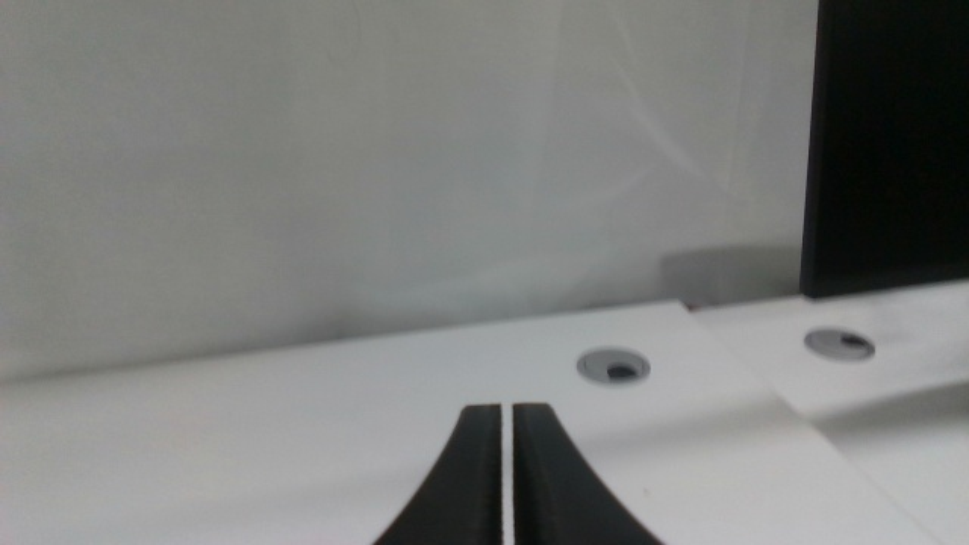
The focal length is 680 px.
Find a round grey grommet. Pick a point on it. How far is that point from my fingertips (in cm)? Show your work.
Where the fingertips would meet: pixel (516, 460), depth ≈ 11.9 cm
Round grey grommet: pixel (610, 365), depth ≈ 54.2 cm
Ahead = object depth − fingertip depth = 54.2 − 11.9 = 42.3 cm
Right of the fingertips ≈ 10.1 cm
Down from the fingertips ≈ 3.9 cm
Total distance = √(ahead² + right² + down²) = √(42.3² + 10.1² + 3.9²) = 43.7 cm
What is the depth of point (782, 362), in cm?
55.1
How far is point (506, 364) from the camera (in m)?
0.55
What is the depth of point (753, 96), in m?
0.64
